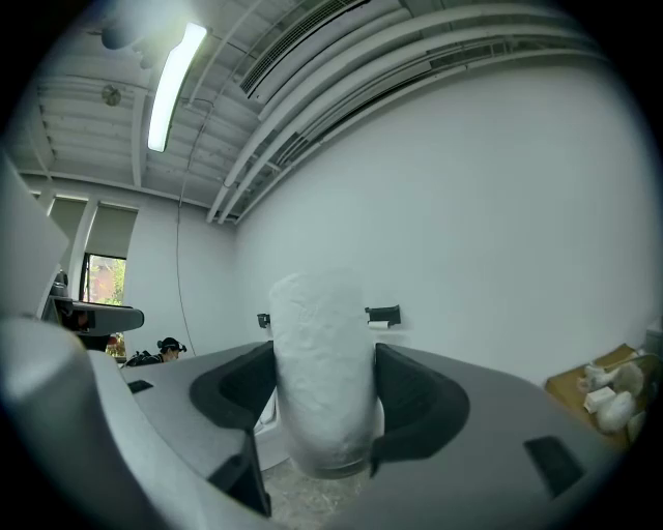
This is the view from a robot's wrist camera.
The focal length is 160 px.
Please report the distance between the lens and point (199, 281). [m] 1.78m
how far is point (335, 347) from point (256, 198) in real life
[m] 2.19m
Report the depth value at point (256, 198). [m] 1.81m
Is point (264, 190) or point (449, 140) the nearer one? point (449, 140)
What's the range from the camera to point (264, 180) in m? 1.92m
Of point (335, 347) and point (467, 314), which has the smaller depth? point (335, 347)
